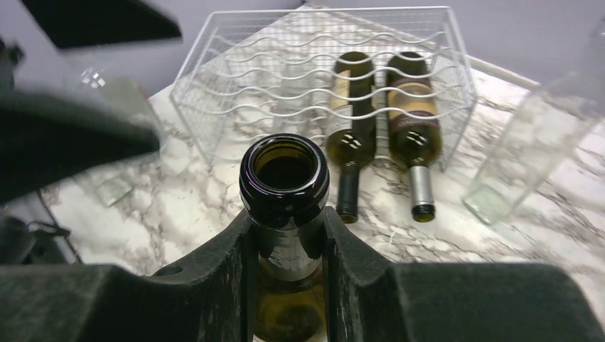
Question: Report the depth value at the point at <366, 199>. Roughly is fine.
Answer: Measured from the camera, the point at <366, 199> is 44cm away.

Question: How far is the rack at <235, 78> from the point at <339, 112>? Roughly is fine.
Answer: The segment joining the rack at <235, 78> and the point at <339, 112> has a length of 29cm.

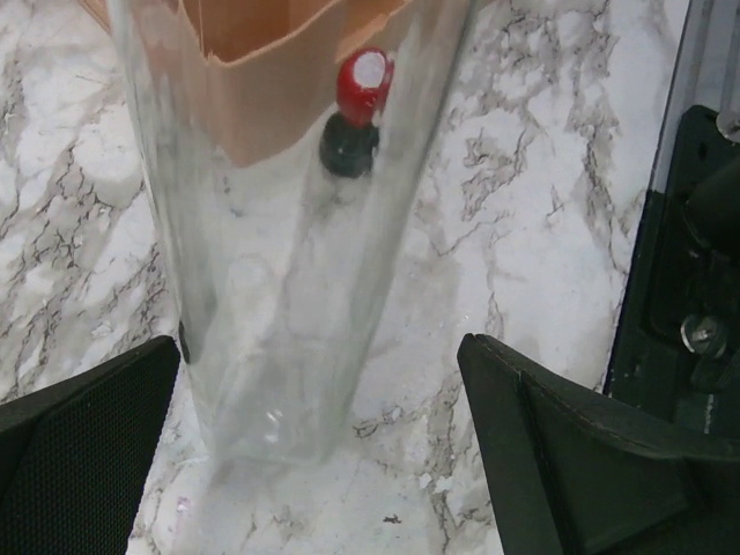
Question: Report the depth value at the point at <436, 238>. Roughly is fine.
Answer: Measured from the camera, the point at <436, 238> is 32cm away.

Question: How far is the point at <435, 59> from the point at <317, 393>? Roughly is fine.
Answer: The segment joining the point at <435, 59> and the point at <317, 393> has a length of 25cm.

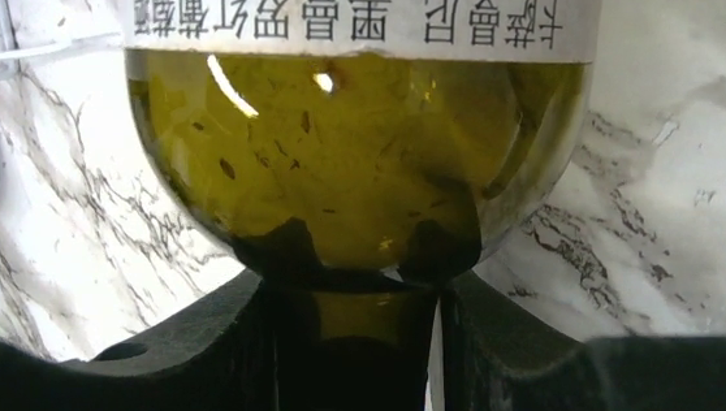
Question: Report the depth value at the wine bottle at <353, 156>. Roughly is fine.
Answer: Measured from the camera, the wine bottle at <353, 156> is 8cm away.

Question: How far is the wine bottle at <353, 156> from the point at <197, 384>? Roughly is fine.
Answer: The segment joining the wine bottle at <353, 156> and the point at <197, 384> has a length of 3cm.

